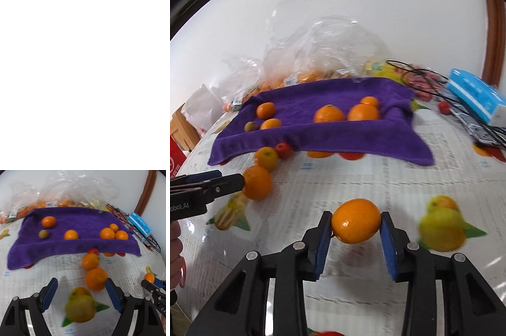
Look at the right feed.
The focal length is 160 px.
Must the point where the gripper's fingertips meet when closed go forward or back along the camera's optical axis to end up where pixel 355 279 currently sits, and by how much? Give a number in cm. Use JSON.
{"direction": "back", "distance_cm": 2.3}

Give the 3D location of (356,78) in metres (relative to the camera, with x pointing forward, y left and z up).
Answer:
(0.307, -0.035, 0.196)

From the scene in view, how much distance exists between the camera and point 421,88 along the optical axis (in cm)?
28.6

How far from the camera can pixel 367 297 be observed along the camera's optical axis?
3.62 inches

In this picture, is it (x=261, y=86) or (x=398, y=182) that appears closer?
(x=398, y=182)

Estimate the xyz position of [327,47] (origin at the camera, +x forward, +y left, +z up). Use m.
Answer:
(0.315, 0.037, 0.302)

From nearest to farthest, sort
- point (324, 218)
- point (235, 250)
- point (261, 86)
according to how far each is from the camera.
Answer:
1. point (324, 218)
2. point (235, 250)
3. point (261, 86)

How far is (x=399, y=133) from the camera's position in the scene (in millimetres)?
174

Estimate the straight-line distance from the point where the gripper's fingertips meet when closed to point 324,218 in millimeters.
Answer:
33

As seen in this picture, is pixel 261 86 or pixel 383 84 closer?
pixel 383 84

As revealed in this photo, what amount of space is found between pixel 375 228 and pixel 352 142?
0.120m

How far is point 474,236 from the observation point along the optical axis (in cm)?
10.1

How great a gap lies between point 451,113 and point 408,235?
267 millimetres

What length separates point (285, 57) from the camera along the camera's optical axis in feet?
1.078

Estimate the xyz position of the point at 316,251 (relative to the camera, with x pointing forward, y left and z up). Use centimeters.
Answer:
(7.4, 1.2, -4.2)

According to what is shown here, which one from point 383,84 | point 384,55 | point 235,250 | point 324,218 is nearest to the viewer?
point 324,218

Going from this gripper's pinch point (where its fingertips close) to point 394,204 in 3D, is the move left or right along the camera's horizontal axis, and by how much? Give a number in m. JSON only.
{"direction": "right", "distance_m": 0.039}

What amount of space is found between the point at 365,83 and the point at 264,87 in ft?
1.100

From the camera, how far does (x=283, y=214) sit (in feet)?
0.519

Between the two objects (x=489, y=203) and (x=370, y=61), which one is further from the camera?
(x=370, y=61)

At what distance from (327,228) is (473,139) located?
0.257 m

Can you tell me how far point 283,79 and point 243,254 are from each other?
46.6 cm

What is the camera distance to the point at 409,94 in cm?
27.8

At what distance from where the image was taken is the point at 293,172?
199 mm

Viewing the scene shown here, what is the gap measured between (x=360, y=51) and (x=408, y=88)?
0.652 feet

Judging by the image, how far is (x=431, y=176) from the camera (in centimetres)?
16.0

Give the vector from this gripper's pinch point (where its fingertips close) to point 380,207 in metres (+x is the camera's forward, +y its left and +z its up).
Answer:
(0.021, -0.025, 0.004)
